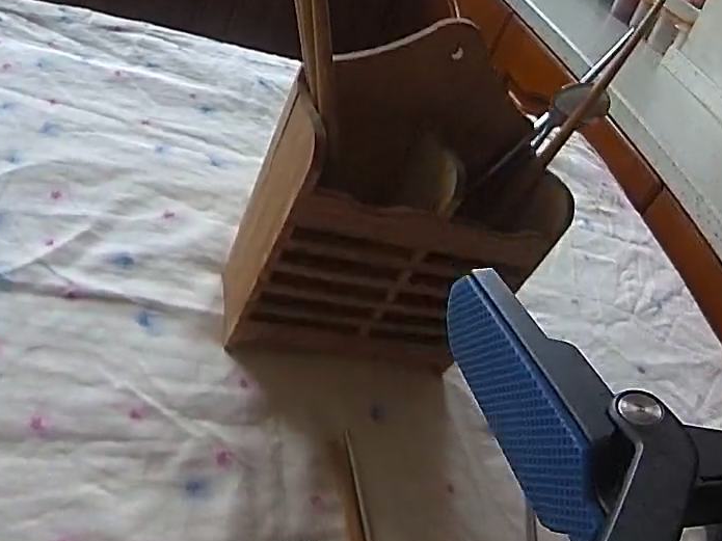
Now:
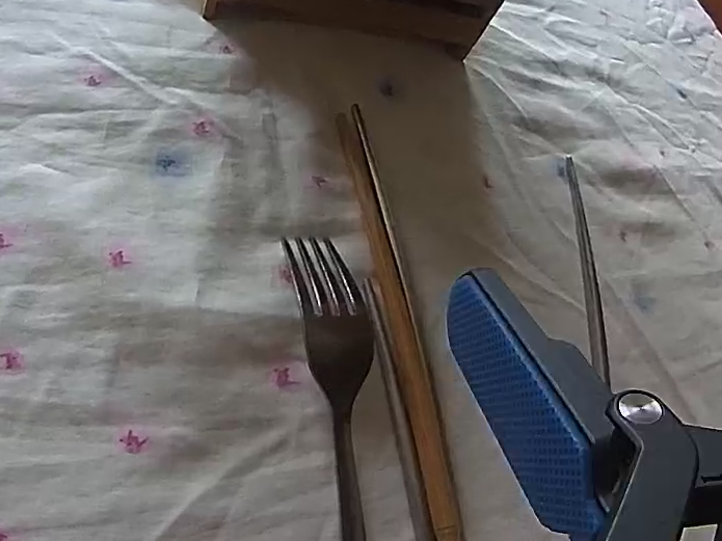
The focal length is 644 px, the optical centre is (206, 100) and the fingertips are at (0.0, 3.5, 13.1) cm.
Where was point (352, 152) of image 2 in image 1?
[342, 471]
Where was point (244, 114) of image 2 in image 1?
[257, 444]
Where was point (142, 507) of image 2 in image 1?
out of view
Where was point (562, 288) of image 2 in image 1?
out of view
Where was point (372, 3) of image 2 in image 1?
[368, 341]
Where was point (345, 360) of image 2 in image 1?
out of view
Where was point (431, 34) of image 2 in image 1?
[416, 360]
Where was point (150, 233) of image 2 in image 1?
out of view
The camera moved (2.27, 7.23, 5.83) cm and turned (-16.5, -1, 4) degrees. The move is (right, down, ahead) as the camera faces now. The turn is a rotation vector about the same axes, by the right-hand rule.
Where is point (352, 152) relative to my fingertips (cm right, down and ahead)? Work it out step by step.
In image 1: (342, 471)
Lens distortion: too large to triangulate
Depth ~ 25.2 cm
Right of the camera = (x - centre x) * depth / focal length = (352 - 206) * 25.2 / 644 = 5.7 cm
Down from the camera = (y - centre y) * depth / focal length = (152 - 100) * 25.2 / 644 = 2.0 cm
Offset = (right, down, depth) - fingertips = (5.7, 2.0, 25.2) - (0.0, 3.5, 13.1) = (5.7, -1.5, 12.1) cm
Is that point where the fingertips would close? no
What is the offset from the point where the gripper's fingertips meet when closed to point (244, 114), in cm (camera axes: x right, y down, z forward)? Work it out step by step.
In image 1: (257, 444)
Lens distortion: too large to triangulate
Depth ~ 25.3 cm
Right of the camera = (x - centre x) * depth / focal length = (244 - 206) * 25.3 / 644 = 1.5 cm
Down from the camera = (y - centre y) * depth / focal length = (114 - 100) * 25.3 / 644 = 0.5 cm
Offset = (right, down, depth) - fingertips = (1.5, 0.5, 25.3) - (0.0, 3.5, 13.1) = (1.5, -3.0, 12.2) cm
Is that point where the fingertips would close? no
